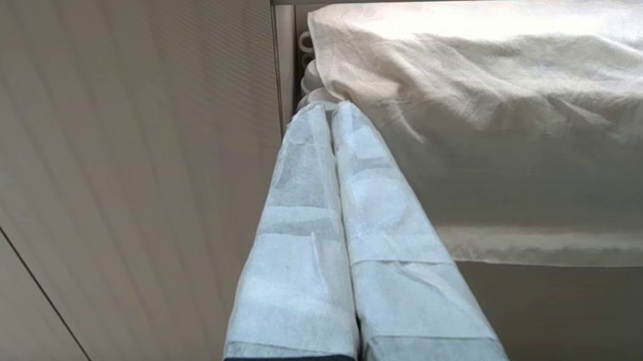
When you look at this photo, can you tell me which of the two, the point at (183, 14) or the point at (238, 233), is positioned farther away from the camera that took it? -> the point at (238, 233)
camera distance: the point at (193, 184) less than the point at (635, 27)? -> yes
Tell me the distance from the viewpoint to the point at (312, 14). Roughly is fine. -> 0.82 meters
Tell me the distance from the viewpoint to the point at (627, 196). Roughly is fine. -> 0.79 meters
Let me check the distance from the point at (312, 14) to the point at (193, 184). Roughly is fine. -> 0.33 meters
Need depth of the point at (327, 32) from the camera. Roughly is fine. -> 0.80 meters
